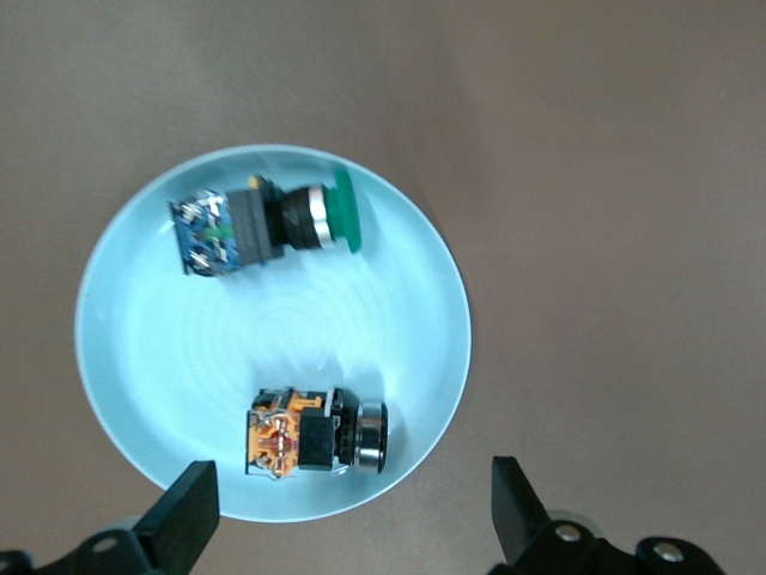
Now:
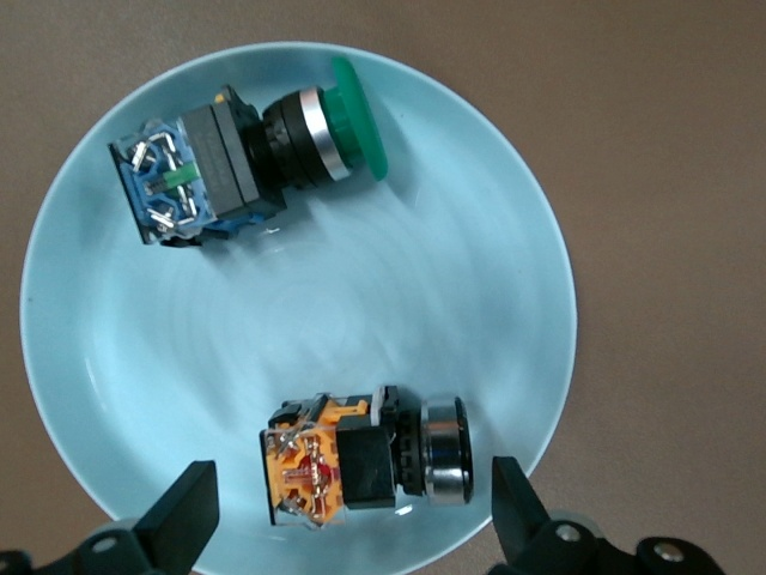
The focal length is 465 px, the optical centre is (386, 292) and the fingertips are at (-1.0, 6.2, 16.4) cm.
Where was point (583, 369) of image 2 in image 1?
[471, 393]
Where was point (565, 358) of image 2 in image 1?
[459, 384]
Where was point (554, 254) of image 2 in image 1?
[462, 315]
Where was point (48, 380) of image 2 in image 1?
[91, 356]
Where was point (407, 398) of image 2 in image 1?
[349, 398]
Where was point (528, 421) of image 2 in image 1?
[429, 422]
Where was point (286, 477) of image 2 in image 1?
[260, 443]
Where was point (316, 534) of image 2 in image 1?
[275, 483]
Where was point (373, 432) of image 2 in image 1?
[324, 421]
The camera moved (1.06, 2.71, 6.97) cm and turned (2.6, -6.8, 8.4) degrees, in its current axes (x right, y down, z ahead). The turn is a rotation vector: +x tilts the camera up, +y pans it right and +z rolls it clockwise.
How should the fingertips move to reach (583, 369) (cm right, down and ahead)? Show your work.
Same point in image 1: (471, 393)
Lens distortion: small
Without the rotation = (471, 393) rotated by (-2.6, 6.8, -8.4) degrees = (547, 401)
Parallax in x = 547 - 583 = -36 px
Pixels from centre = 547 - 386 = 161 px
Depth = (focal length * move right - pixels from centre * move ahead) / parallax = (465 * 1.06 - 161 * 6.97) / (-36) = (492.9 - 1122.17) / (-36) = -629.27 / (-36) = 17.5 cm
Right of the camera = (x - centre x) * depth / focal length = (583 - 386) * 17.5 / 465 = 7.4 cm
Down from the camera = (y - centre y) * depth / focal length = (369 - 292) * 17.5 / 465 = 2.9 cm
From the fingertips = (right, down, depth) - fingertips = (7.4, 2.9, 17.5) - (-1.0, 6.2, 16.4) = (8.4, -3.3, 1.1) cm
Between the fingers? no
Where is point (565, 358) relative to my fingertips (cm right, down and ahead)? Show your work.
Same point in image 1: (459, 384)
Lens distortion: small
Without the rotation = (459, 384) rotated by (-2.6, 6.8, -8.4) degrees = (533, 393)
Parallax in y = 393 - 358 = 35 px
Pixels from centre = 393 - 292 = 101 px
Depth = (focal length * move down - pixels from centre * move ahead) / parallax = (465 * 2.71 - 101 * 6.97) / 35 = (1260.15 - 703.97) / 35 = 556.18 / 35 = 15.9 cm
Right of the camera = (x - centre x) * depth / focal length = (565 - 386) * 15.9 / 465 = 6.1 cm
Down from the camera = (y - centre y) * depth / focal length = (358 - 292) * 15.9 / 465 = 2.3 cm
From the fingertips = (right, down, depth) - fingertips = (6.1, 2.3, 15.9) - (-1.0, 6.2, 16.4) = (7.1, -3.9, -0.5) cm
Between the fingers? no
